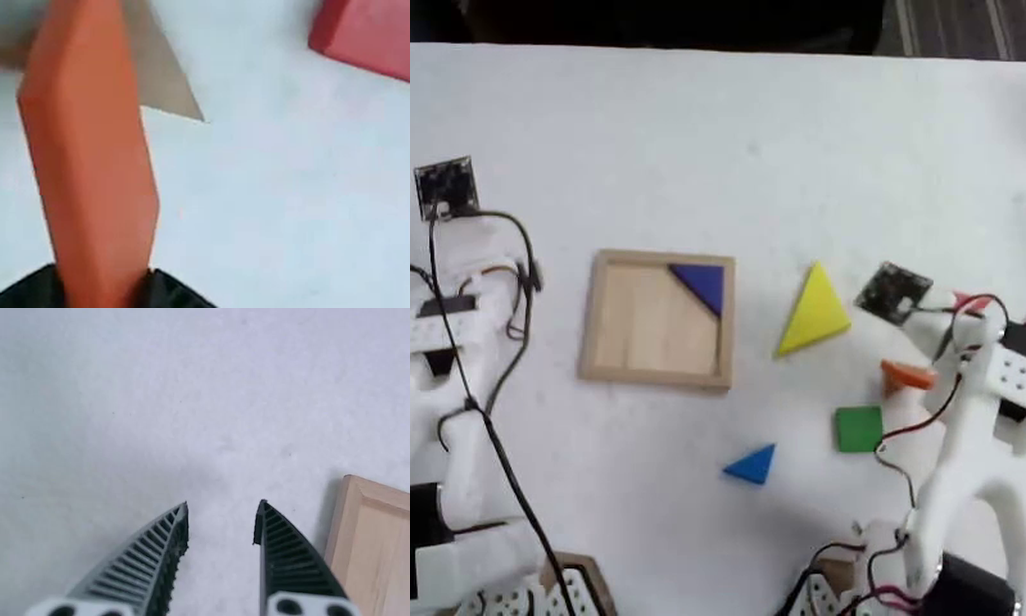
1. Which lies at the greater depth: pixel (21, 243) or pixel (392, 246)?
pixel (392, 246)
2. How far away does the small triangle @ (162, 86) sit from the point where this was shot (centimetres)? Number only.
16.3
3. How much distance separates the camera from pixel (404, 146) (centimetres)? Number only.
18.8
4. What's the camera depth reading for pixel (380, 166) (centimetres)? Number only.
18.8
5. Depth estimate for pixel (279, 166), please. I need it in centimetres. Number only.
18.1
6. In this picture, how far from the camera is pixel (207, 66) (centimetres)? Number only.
16.9
